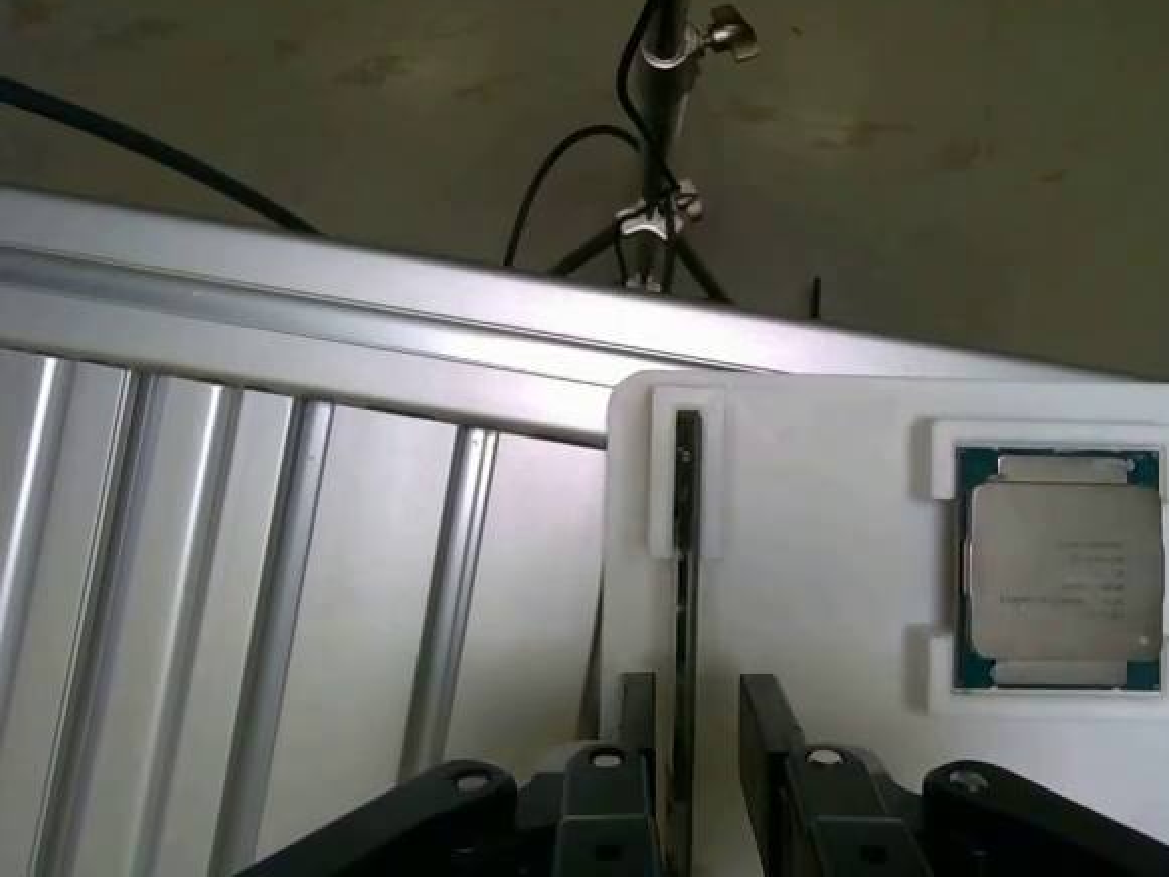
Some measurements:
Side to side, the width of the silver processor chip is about 4.2 cm.
